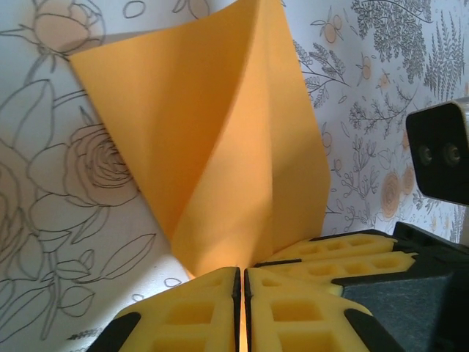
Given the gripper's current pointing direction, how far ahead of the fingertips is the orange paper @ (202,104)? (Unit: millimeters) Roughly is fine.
30
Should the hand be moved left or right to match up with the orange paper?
left
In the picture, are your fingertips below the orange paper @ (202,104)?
yes
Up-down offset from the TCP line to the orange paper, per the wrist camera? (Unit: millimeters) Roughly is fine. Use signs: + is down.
-51
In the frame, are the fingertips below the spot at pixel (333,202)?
yes
